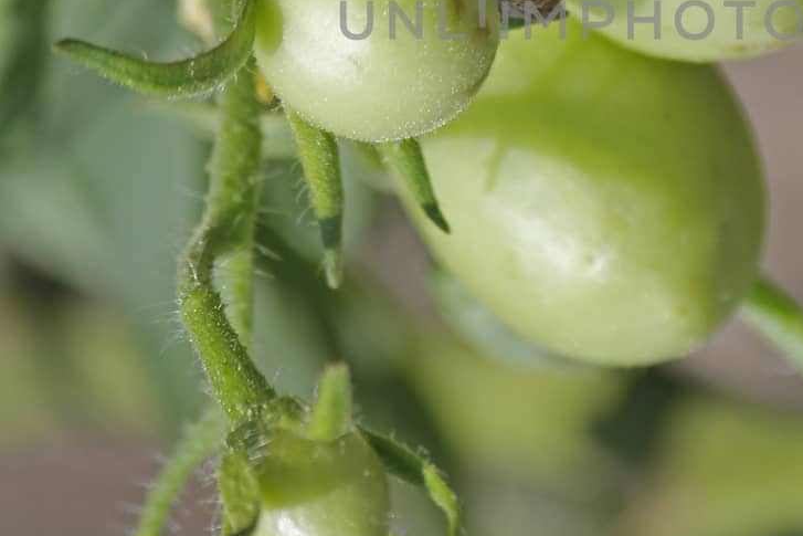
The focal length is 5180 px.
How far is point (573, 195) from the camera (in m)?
0.425
